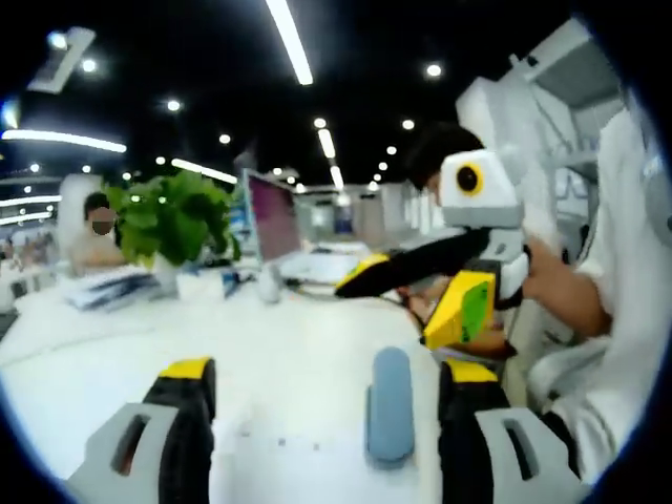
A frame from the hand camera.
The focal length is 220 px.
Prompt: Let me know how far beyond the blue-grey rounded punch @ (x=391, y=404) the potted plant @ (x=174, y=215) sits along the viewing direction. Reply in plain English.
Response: Estimated 24.5 cm.

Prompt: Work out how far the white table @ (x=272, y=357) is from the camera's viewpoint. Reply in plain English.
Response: Its depth is about 20.5 cm.

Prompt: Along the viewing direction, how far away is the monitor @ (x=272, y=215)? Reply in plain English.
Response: Close to 58.4 cm.

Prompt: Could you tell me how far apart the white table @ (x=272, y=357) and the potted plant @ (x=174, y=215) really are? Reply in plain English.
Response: My estimate is 32.6 cm.

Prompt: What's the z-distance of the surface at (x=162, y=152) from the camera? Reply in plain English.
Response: That's 333.7 cm.

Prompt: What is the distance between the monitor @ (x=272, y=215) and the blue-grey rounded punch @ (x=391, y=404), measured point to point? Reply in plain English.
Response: About 56.7 cm.

